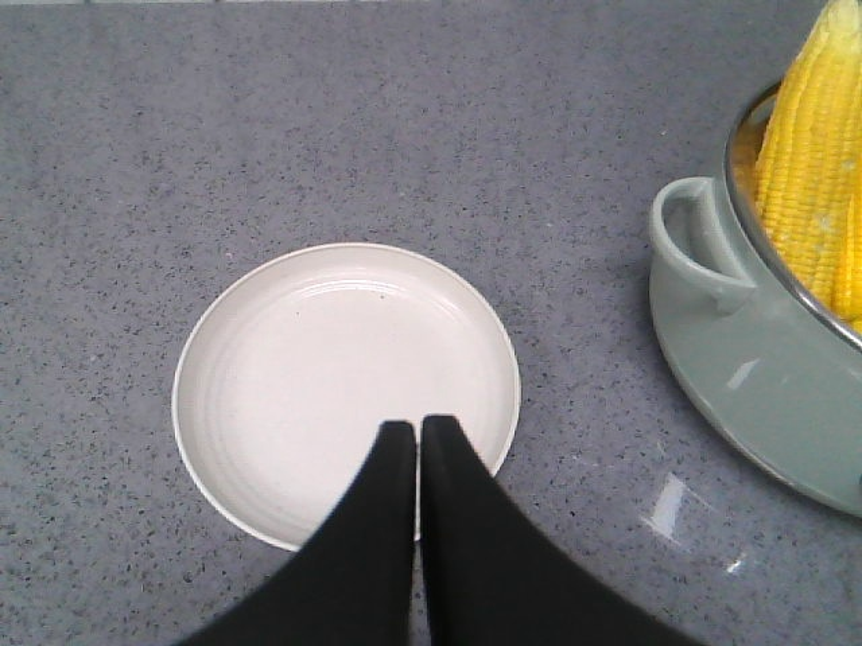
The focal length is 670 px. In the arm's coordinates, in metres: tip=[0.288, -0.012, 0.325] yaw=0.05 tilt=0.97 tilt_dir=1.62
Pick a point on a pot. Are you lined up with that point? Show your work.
Pot: at (761, 357)
Spot straight below the gripper: (400, 604)
Offset right in the image ~ 0.172 m
Offset up in the image ~ 0.114 m
Image right, in the arm's axes = (cos(yaw), sin(yaw)) = (cos(0.05), sin(0.05)) = (0.999, 0.050)
Image up, in the arm's axes = (-sin(yaw), cos(yaw)) = (-0.050, 0.999)
Move = offset right * image right + offset up * image up = 0.172 * (0.999, 0.050) + 0.114 * (-0.050, 0.999) = (0.166, 0.122) m
New position = tip + move = (0.288, -0.012) + (0.166, 0.122) = (0.454, 0.110) m
Length of the move = sqrt(0.166**2 + 0.122**2) = 0.206 m
Lined up (within 0.02 m)? 0.206 >= 0.02, so no
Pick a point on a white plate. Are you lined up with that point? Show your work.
White plate: at (337, 339)
Spot straight below the gripper: (400, 604)
Offset right in the image ~ -0.040 m
Offset up in the image ~ 0.168 m
Image right, in the arm's axes = (cos(yaw), sin(yaw)) = (cos(0.05), sin(0.05)) = (0.999, 0.050)
Image up, in the arm's axes = (-sin(yaw), cos(yaw)) = (-0.050, 0.999)
Move = offset right * image right + offset up * image up = -0.040 * (0.999, 0.050) + 0.168 * (-0.050, 0.999) = (-0.048, 0.166) m
New position = tip + move = (0.288, -0.012) + (-0.048, 0.166) = (0.240, 0.154) m
Length of the move = sqrt((-0.048)**2 + 0.166**2) = 0.173 m
Lined up (within 0.02 m)? 0.173 >= 0.02, so no
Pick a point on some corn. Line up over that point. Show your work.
Corn: at (812, 140)
Spot straight below the gripper: (400, 604)
Offset right in the image ~ 0.205 m
Offset up in the image ~ 0.211 m
Image right, in the arm's axes = (cos(yaw), sin(yaw)) = (cos(0.05), sin(0.05)) = (0.999, 0.050)
Image up, in the arm's axes = (-sin(yaw), cos(yaw)) = (-0.050, 0.999)
Move = offset right * image right + offset up * image up = 0.205 * (0.999, 0.050) + 0.211 * (-0.050, 0.999) = (0.194, 0.221) m
New position = tip + move = (0.288, -0.012) + (0.194, 0.221) = (0.482, 0.209) m
Length of the move = sqrt(0.194**2 + 0.221**2) = 0.294 m
Already lined up (within 0.02 m)? 0.294 >= 0.02, so no
